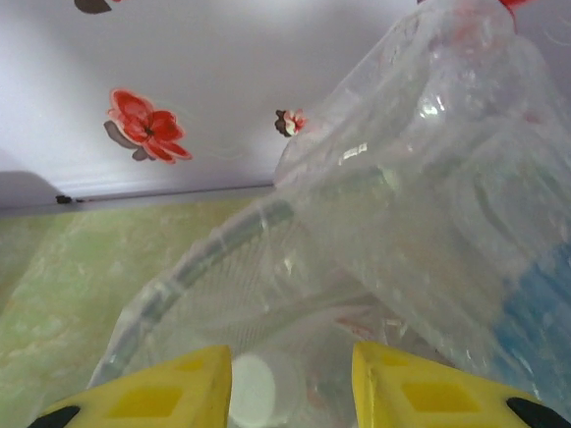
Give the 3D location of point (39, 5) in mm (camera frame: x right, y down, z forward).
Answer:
(-185, -157, 284)

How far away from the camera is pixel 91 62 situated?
0.330 m

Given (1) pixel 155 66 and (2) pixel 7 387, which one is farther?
(2) pixel 7 387

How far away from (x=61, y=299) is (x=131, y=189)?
16.3cm

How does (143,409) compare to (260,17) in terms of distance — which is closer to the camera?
(143,409)

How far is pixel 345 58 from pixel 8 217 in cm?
52.7

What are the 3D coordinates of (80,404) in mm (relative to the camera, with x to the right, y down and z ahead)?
(-35, 33, 65)

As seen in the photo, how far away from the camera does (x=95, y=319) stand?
1.478 feet

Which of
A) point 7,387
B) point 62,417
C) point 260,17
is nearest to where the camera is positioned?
point 62,417

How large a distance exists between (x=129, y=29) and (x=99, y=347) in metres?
0.340

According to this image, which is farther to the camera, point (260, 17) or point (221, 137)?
point (221, 137)

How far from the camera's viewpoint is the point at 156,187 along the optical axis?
513 millimetres

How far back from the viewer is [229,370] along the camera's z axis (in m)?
0.091

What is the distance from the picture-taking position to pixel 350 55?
315mm

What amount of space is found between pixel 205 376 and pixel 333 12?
0.919 feet

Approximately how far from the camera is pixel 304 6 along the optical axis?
0.912 ft

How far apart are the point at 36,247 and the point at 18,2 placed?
1.112 ft

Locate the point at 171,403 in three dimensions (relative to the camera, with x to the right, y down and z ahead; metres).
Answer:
(-0.021, 0.035, 0.070)

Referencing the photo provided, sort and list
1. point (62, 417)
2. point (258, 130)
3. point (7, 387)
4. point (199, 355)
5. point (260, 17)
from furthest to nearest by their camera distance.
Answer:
point (7, 387), point (258, 130), point (260, 17), point (199, 355), point (62, 417)

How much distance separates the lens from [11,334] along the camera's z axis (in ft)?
1.522

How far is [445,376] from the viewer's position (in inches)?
2.81

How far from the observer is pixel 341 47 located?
12.14 inches

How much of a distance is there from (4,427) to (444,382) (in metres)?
0.523
